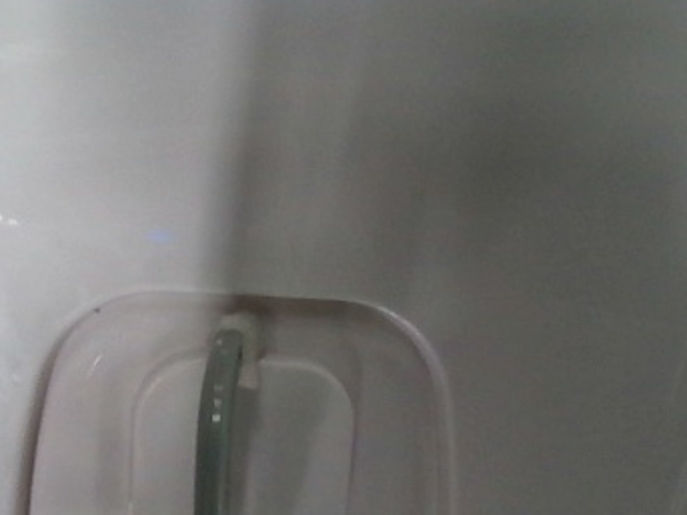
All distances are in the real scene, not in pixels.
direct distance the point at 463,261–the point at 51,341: 9.0 cm
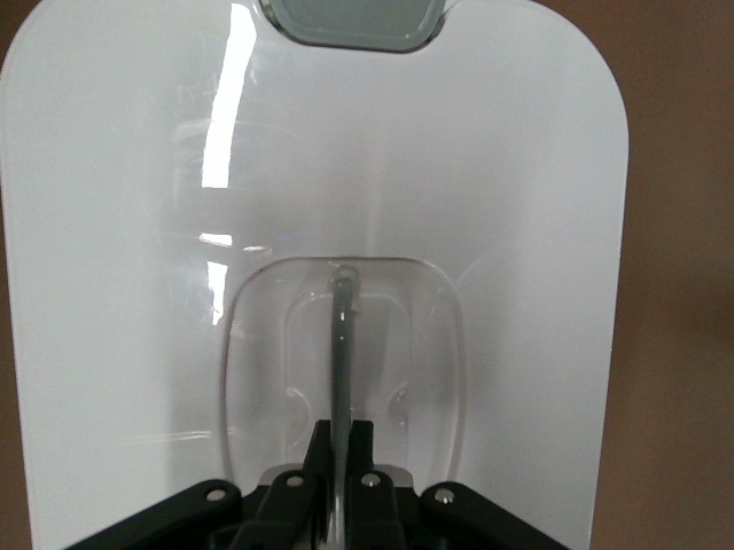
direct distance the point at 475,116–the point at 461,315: 9.7 cm
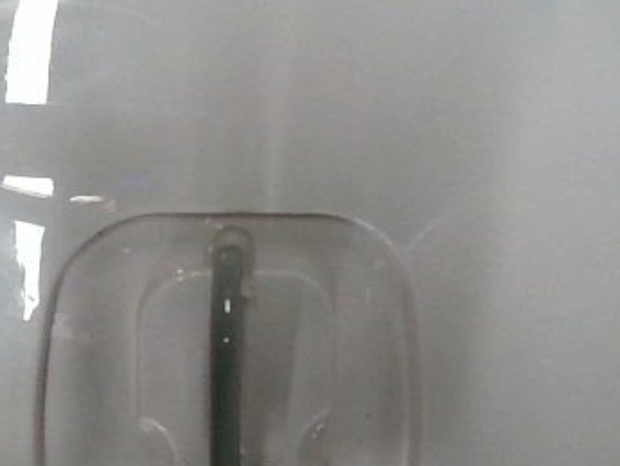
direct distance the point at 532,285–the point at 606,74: 7.2 cm
